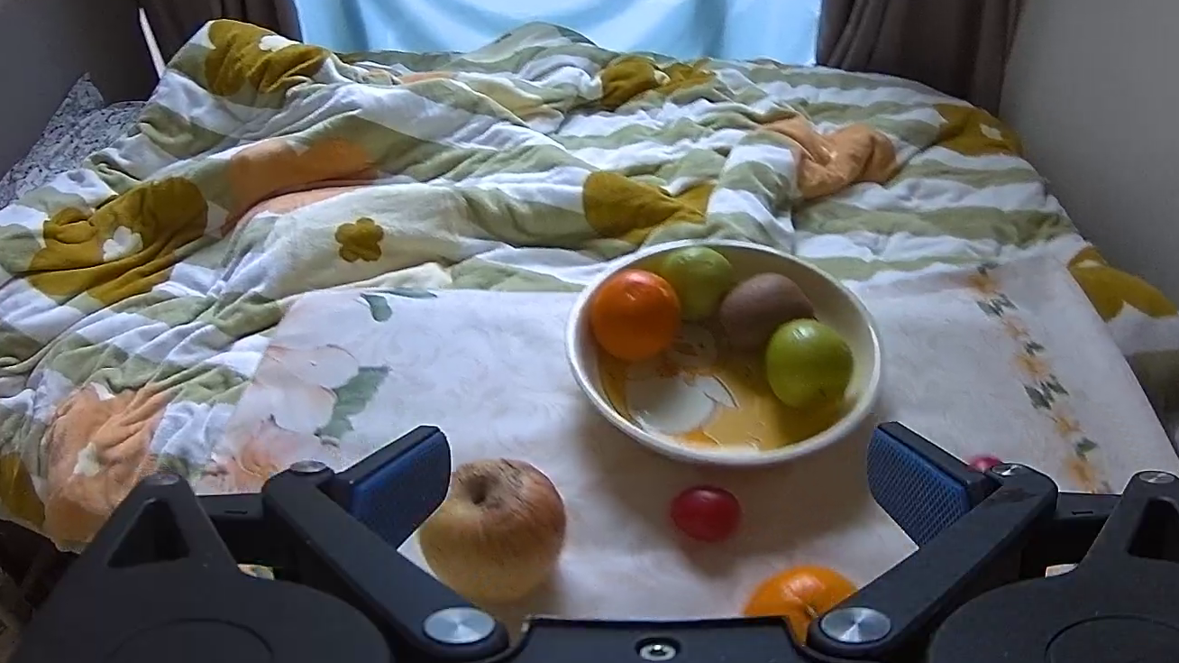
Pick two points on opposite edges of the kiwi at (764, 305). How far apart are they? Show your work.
Physical size ~ 5.7 cm
Edges: (722, 330), (798, 286)
Size in the image = sqrt((798 - 722)**2 + (330 - 286)**2) = 88 px
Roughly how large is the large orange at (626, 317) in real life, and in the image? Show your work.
Physical size ~ 5.6 cm
Edges: (591, 329), (678, 300)
Size in the image = sqrt((678 - 591)**2 + (329 - 300)**2) = 92 px
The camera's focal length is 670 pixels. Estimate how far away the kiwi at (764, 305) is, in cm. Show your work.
Depth = focal length * physical size / size in the image = 670 * 5.7 / 88 = 43.4 cm
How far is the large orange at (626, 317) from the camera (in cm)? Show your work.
Depth = focal length * physical size / size in the image = 670 * 5.6 / 92 = 40.8 cm
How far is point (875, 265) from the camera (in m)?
0.819
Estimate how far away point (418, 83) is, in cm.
98.2
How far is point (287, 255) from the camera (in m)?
0.747
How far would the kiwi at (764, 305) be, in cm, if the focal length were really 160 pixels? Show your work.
Depth = focal length * physical size / size in the image = 160 * 5.7 / 88 = 10.4 cm
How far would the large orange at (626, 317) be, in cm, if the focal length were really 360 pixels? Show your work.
Depth = focal length * physical size / size in the image = 360 * 5.6 / 92 = 21.9 cm
